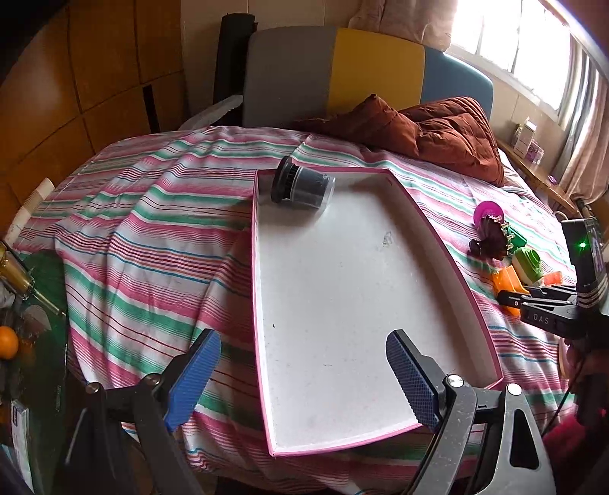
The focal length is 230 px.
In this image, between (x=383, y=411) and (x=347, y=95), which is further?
(x=347, y=95)

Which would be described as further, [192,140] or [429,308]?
[192,140]

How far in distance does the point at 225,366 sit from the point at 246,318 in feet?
0.143

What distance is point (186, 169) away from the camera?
13.56 inches

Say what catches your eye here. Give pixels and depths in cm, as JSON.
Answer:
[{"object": "grey cylindrical filter", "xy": [301, 187], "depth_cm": 24.5}]

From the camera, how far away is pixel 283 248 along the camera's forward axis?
0.232 m

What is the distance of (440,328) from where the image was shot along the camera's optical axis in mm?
182

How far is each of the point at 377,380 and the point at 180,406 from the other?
0.462 ft

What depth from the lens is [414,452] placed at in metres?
0.121

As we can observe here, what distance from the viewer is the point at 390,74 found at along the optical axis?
640 millimetres

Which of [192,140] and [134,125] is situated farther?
[134,125]

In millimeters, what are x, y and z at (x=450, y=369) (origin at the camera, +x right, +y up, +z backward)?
(127, -89, -156)

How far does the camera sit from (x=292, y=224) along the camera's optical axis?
255mm

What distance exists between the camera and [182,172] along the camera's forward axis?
1.107ft

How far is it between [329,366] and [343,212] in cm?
17.9

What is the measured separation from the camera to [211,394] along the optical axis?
14.4cm

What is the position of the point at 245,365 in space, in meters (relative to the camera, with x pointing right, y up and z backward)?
(-0.043, -0.074, -0.161)

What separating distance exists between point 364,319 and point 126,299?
0.232m
